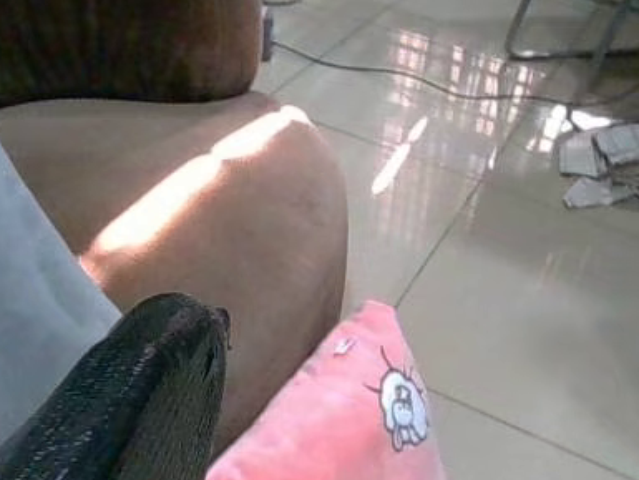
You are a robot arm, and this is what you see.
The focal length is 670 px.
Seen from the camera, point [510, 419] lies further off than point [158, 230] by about 0.314 m.
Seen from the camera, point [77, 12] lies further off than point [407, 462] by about 0.195 m.
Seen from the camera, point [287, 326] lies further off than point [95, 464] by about 0.576 m.
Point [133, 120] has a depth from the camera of 0.828 m.
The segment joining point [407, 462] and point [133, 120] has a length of 0.501 m.
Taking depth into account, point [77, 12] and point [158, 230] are 0.333 m apart.
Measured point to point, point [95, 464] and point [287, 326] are 0.579 m apart.
